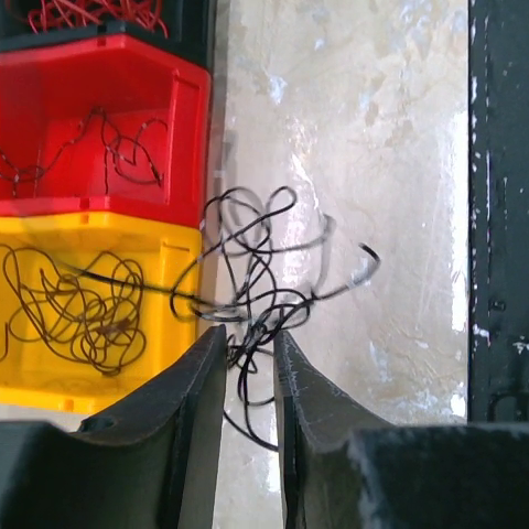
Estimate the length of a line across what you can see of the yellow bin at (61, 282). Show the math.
Real size ≈ 11.9 cm
Endpoints: (48, 408), (69, 214)
Size in pixels = √((69 - 48)² + (408 - 214)²) = 195 px
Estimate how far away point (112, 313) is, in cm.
33.0
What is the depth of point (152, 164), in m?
0.347
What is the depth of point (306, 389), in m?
0.092
